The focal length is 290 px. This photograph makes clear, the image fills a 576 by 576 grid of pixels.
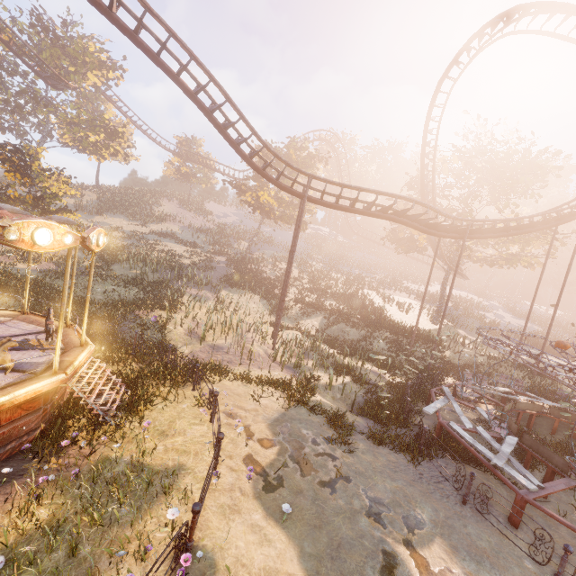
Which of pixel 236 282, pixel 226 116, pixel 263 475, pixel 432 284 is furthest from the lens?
pixel 432 284

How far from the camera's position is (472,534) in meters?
6.94

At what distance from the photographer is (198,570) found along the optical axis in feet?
16.1

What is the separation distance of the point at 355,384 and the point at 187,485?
990 cm

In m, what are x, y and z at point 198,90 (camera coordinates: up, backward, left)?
(8.49, -12.38, 3.85)

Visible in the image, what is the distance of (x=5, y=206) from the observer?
10.1 meters

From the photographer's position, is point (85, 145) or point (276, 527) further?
point (85, 145)

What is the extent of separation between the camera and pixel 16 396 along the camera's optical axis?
20.4 feet

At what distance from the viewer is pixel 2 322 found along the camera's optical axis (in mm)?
9883

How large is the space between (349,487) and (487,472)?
18.4 feet

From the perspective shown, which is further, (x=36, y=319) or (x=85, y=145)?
(x=85, y=145)

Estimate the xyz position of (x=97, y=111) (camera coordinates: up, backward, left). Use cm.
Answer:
(2777, -4522, 2989)

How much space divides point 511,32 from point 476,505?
89.6 feet

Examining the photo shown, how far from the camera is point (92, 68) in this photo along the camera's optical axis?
32.1 meters

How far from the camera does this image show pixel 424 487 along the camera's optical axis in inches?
321

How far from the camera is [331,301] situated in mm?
31203

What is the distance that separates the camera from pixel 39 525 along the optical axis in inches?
208

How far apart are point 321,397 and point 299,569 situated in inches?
280

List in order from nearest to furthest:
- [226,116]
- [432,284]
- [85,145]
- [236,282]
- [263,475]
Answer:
1. [263,475]
2. [226,116]
3. [236,282]
4. [85,145]
5. [432,284]

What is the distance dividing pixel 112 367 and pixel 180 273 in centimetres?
1518

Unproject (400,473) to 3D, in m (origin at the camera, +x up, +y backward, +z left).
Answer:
(-5.48, -8.49, -3.30)

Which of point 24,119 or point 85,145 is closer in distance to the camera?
point 85,145

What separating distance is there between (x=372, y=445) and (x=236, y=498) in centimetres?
506
